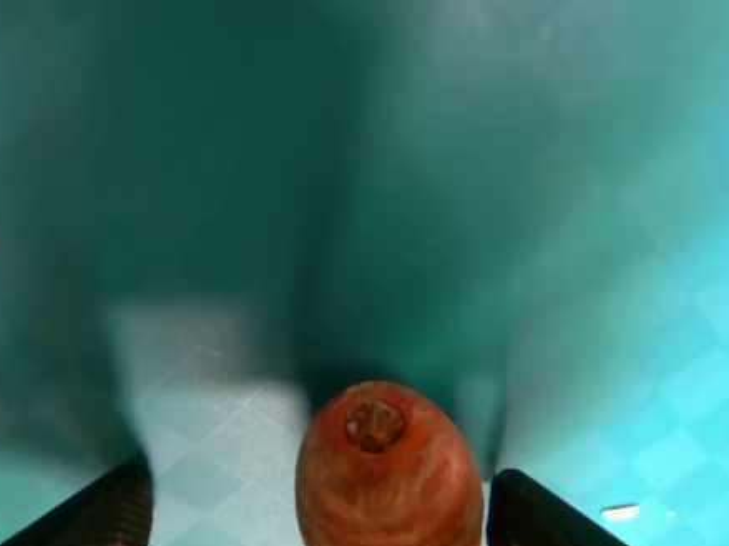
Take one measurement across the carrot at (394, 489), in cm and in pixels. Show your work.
True size ~ 2.6 cm
Edges: (296, 489), (480, 489)
Size in the image = 480 - 296 = 184 px
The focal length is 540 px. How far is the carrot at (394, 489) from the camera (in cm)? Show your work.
Distance from the camera = focal length * true size / size in the image = 540 * 2.6 / 184 = 7.6 cm
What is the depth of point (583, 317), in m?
0.086
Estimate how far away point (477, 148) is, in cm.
7.2
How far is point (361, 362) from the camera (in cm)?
8.7
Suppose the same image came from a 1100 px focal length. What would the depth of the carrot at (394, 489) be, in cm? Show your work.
Distance from the camera = focal length * true size / size in the image = 1100 * 2.6 / 184 = 15.5 cm
